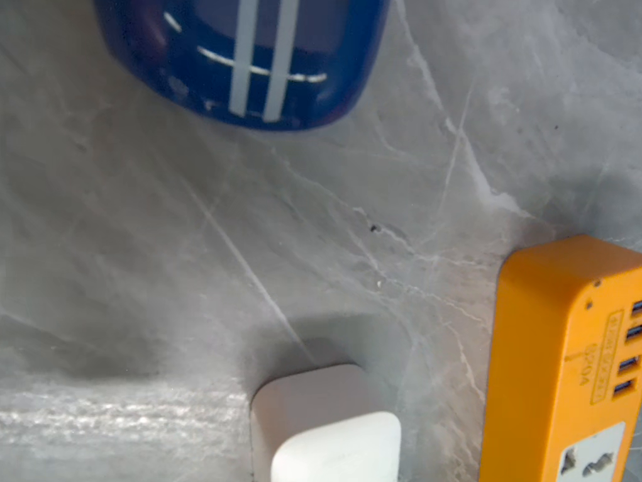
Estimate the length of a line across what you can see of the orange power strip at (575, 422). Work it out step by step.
True size ≈ 5.9 cm
Edge pixels: (487, 399), (632, 437)
Apparent size = √((632 − 487)² + (437 − 399)²) = 150 px
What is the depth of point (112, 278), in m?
0.105
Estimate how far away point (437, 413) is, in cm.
16.8
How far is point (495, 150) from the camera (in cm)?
13.7
